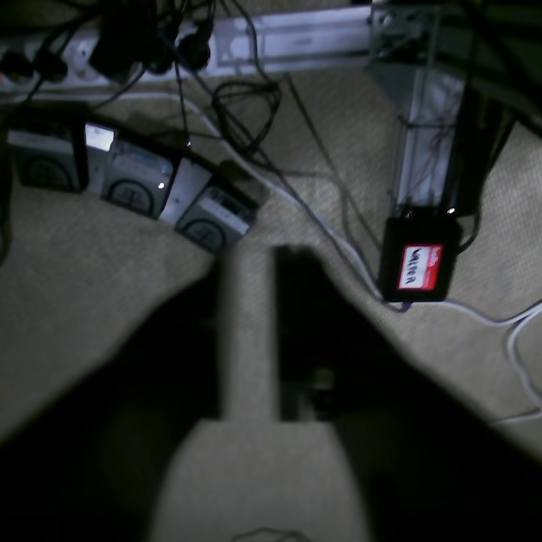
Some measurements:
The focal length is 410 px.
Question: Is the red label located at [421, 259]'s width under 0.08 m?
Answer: yes

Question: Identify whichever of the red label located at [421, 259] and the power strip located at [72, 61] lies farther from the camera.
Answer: the red label

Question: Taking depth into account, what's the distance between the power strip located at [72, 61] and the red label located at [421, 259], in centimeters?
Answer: 50.6 cm

